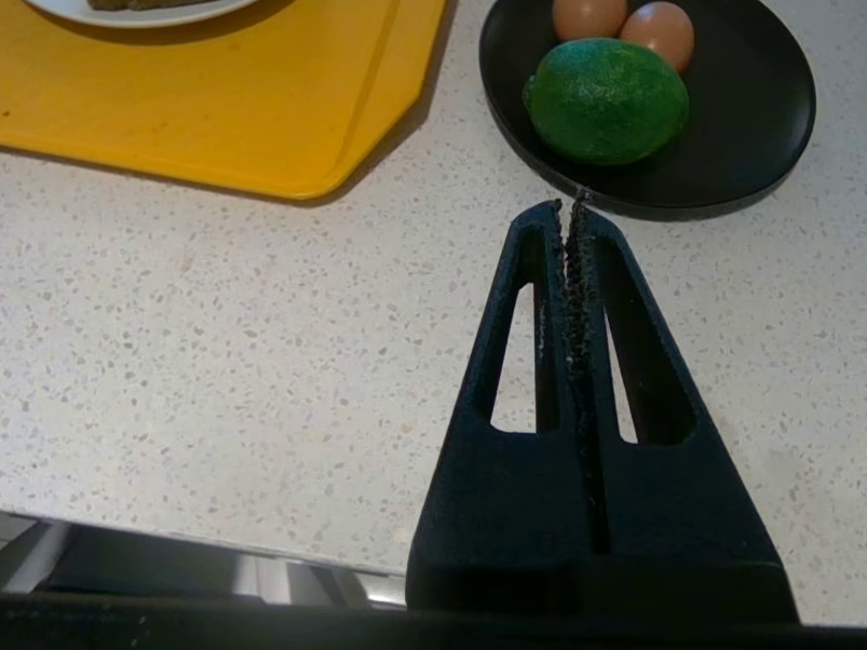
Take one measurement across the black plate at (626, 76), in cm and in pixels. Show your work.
Real size ≈ 20.0 cm
Edge pixels: (486, 17), (802, 152)
Size in pixels = √((802 − 486)² + (152 − 17)²) = 344 px
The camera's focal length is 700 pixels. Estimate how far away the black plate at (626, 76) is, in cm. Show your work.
Distance from the camera = focal length × real size / size in pixels = 700 × 20.0 / 344 = 40.7 cm
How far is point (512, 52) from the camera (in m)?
0.411
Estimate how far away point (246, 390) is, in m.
0.319
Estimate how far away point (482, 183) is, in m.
0.383
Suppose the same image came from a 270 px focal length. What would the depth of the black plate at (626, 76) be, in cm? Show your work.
Distance from the camera = focal length × real size / size in pixels = 270 × 20.0 / 344 = 15.7 cm
